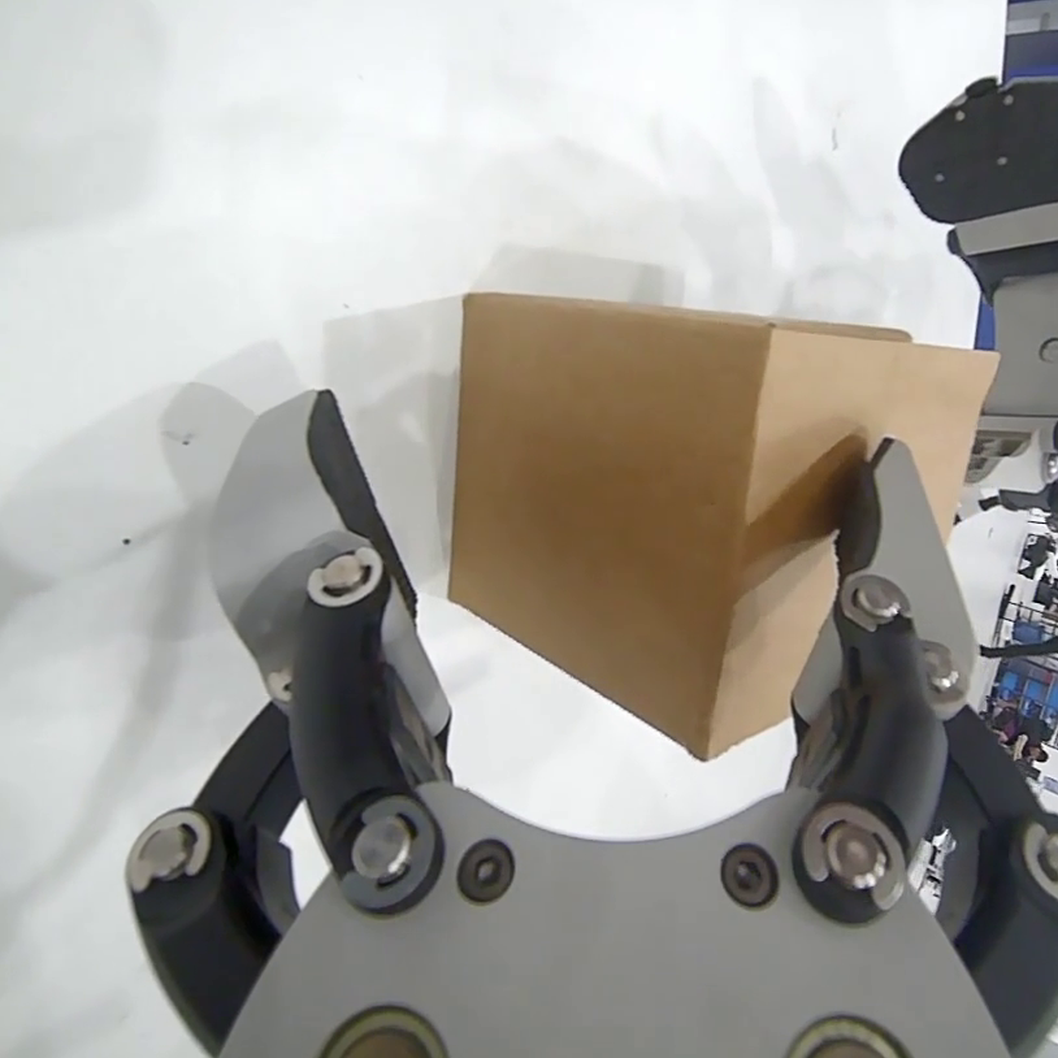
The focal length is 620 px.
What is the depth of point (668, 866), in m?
0.057
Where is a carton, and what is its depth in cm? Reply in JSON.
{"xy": [595, 516], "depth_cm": 12.9}
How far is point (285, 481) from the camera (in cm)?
8.8
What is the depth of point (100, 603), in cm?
10.6
